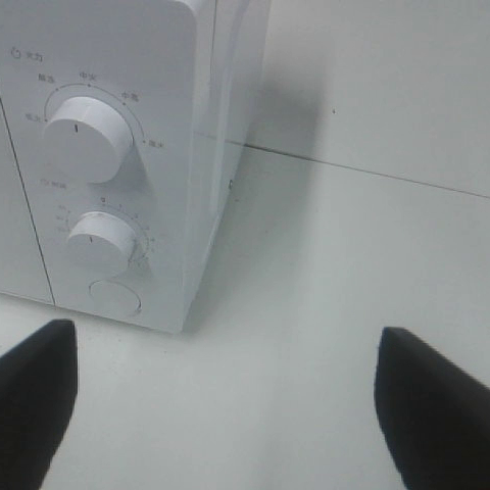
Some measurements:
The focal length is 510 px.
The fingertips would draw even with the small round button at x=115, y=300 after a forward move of 194 mm.
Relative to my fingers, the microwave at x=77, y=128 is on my left.
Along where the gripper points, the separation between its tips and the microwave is 120 mm.
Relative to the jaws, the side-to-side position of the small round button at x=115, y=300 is 73 mm to the left.
